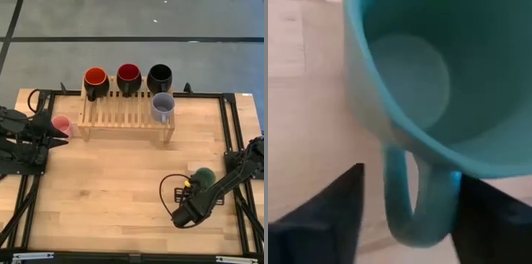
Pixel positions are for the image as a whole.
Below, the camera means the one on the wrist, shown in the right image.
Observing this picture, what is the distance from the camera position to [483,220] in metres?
0.07

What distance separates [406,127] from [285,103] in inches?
3.96

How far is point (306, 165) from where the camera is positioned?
0.13m

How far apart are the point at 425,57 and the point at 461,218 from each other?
9.8 cm

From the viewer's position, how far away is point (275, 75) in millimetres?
128

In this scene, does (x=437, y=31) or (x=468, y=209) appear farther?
(x=437, y=31)

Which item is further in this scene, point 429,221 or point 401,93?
point 401,93

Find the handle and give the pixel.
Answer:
(417,210)

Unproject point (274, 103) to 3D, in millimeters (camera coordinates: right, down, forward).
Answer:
(-72, -17, 128)

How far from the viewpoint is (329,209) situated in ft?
0.20

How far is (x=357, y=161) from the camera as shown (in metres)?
0.14

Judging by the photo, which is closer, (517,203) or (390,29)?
(517,203)

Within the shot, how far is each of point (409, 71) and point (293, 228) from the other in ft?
0.40

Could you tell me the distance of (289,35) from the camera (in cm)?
13.0

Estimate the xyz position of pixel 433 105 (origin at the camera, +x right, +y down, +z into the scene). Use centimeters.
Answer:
(2.0, -1.7, 14.8)

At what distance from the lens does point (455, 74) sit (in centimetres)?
14.5

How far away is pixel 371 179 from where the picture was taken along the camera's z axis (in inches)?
5.63
